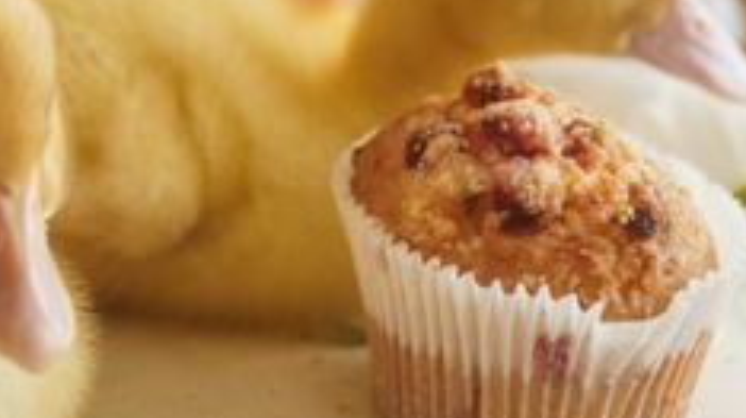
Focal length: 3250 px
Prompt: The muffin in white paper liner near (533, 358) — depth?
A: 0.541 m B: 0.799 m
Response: A

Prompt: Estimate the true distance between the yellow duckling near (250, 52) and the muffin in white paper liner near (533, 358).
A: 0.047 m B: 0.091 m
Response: B

